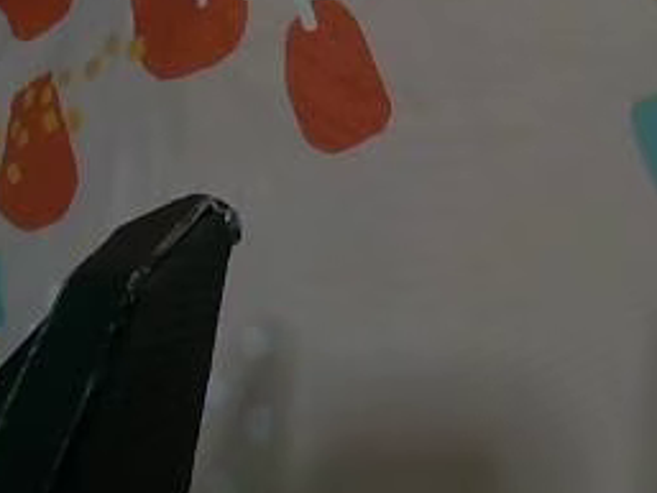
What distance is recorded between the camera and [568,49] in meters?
0.191

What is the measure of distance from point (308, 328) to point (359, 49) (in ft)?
0.181

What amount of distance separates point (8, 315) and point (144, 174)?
50 millimetres

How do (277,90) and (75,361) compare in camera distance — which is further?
(277,90)

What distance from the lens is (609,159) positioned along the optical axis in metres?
0.190

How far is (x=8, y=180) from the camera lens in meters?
0.250

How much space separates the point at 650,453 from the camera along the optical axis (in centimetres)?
19.2

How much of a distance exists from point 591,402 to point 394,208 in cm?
5.2

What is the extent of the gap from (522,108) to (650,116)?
0.024 meters

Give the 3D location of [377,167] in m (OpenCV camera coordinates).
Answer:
(0.010, -0.016, 0.202)

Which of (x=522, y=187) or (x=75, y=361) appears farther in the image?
(x=522, y=187)

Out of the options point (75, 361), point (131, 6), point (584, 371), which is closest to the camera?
point (75, 361)

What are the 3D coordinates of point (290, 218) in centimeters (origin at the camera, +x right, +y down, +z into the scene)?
(-0.7, -0.6, 20.8)

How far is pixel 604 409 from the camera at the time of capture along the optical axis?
0.193 m

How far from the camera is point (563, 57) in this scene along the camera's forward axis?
0.191 metres

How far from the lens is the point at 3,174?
0.251 meters

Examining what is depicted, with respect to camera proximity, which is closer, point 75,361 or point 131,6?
point 75,361

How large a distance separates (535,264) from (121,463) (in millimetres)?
124

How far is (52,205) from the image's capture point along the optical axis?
23.8 cm

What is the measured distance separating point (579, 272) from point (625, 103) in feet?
0.108

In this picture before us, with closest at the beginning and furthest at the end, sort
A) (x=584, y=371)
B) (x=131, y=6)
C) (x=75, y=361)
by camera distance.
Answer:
1. (x=75, y=361)
2. (x=584, y=371)
3. (x=131, y=6)

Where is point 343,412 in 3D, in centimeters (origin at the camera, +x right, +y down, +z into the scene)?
(0.4, 3.1, 20.5)

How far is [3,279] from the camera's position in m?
0.248
